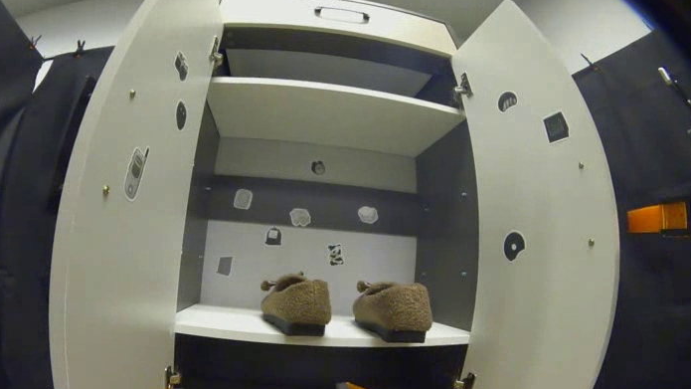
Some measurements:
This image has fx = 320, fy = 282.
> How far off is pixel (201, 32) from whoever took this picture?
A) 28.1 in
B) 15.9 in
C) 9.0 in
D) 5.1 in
B
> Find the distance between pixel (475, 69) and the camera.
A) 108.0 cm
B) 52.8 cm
B
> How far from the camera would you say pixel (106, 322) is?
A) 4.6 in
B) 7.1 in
B
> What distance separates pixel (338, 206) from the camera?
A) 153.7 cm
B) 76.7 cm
B
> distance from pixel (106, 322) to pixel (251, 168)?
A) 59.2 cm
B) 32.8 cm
A
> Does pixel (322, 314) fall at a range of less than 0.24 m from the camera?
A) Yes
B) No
B
